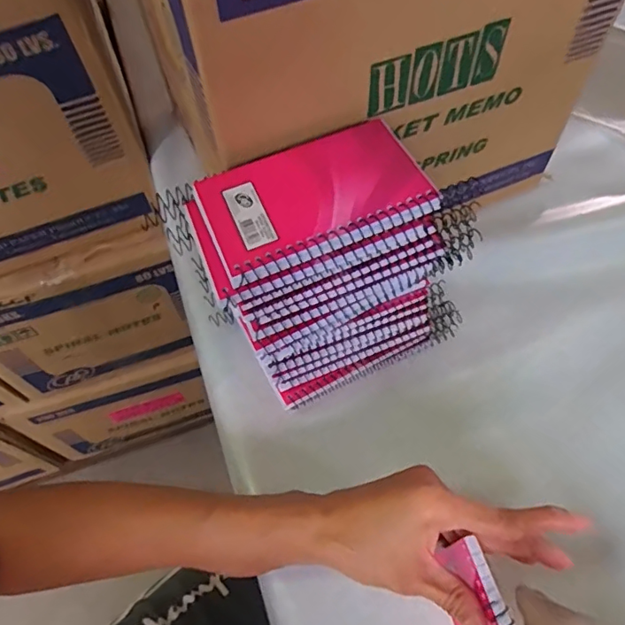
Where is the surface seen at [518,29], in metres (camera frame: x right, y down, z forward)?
(0.136, -0.187, 0.352)

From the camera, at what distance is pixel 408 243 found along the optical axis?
0.331 meters

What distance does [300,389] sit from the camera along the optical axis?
1.363ft

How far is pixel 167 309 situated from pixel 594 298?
21.71 inches

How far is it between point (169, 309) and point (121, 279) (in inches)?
4.44

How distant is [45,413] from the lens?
0.930 meters

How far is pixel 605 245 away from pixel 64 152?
0.529m

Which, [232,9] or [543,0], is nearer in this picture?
[232,9]

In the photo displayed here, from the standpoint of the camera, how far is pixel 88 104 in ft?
1.615

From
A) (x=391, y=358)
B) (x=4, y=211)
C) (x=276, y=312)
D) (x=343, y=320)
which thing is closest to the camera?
(x=276, y=312)

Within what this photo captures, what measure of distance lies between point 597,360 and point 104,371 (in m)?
0.726

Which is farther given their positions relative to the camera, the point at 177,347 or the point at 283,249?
the point at 177,347

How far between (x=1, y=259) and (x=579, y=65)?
60.8 cm

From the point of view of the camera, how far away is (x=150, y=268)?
0.682 meters

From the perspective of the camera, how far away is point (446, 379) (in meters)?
0.434

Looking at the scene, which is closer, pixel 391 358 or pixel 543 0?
pixel 543 0

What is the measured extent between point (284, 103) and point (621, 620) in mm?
394

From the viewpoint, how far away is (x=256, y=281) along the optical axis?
0.301 m

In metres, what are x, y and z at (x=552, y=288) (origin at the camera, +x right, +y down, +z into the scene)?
(0.215, -0.022, 0.477)

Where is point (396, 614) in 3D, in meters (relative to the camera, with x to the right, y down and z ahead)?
(0.055, 0.198, 0.351)

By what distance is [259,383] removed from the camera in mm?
439

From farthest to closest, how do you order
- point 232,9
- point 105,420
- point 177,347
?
point 105,420
point 177,347
point 232,9

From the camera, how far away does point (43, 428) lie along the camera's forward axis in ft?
3.187
